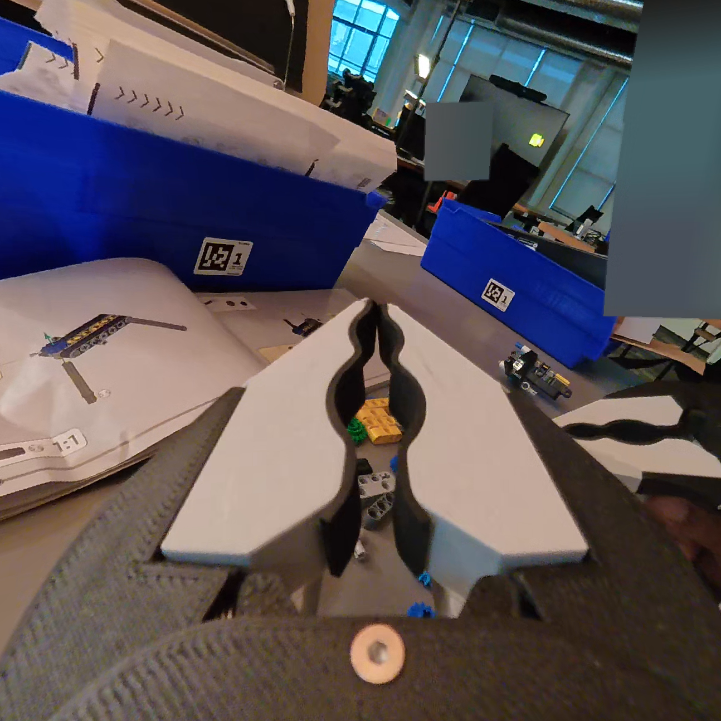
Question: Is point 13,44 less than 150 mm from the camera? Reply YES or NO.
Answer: NO

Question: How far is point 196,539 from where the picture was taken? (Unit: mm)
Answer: 68 mm

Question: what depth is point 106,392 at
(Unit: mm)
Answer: 200 mm

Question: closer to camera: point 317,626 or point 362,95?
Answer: Point 317,626

